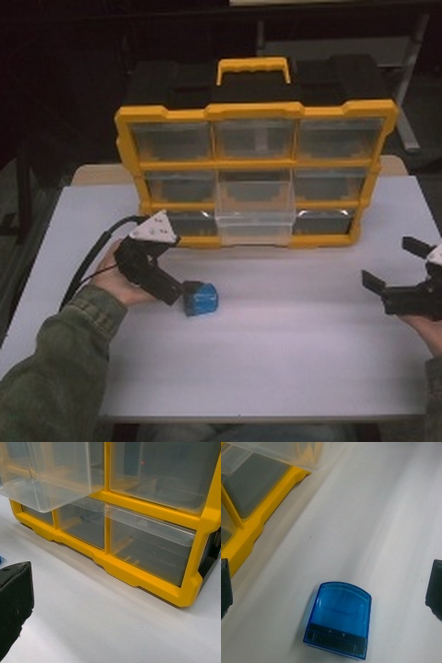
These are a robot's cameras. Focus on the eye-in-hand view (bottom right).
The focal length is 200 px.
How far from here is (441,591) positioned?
0.087 meters

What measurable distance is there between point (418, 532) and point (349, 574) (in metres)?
0.100

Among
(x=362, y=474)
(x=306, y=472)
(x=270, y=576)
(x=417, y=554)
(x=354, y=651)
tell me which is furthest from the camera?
(x=362, y=474)

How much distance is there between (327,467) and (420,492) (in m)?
0.135

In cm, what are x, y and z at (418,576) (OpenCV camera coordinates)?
(9.0, 2.5, 21.7)

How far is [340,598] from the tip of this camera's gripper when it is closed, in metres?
0.074

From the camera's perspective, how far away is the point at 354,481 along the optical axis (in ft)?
0.942

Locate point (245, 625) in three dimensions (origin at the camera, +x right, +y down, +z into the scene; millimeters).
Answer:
(-82, 70, 182)

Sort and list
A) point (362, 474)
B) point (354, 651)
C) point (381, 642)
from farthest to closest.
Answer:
point (362, 474), point (381, 642), point (354, 651)

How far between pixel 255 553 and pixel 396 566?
15.6cm

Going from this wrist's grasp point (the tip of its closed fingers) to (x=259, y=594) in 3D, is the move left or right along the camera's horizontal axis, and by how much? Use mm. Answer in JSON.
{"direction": "left", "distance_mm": 72}

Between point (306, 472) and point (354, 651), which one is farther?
point (306, 472)

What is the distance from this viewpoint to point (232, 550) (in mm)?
194

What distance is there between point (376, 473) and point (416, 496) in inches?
2.57

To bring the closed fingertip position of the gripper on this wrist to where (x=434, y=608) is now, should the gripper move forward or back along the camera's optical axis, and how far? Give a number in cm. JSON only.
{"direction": "back", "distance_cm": 2.3}

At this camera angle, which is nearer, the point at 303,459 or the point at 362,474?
the point at 303,459

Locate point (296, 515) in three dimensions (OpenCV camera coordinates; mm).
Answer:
(-44, -46, 251)

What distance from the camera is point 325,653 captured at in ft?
0.575

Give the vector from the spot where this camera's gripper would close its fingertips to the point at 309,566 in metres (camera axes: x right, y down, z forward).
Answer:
(-0.022, 0.008, 0.102)

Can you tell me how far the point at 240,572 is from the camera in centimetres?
20.8

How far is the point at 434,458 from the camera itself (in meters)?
0.316

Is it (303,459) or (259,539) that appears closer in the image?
(303,459)

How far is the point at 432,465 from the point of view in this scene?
0.307m

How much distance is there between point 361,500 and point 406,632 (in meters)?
0.166

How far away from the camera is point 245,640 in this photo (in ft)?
0.576

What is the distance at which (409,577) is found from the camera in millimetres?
216

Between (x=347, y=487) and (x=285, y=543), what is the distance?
0.399ft
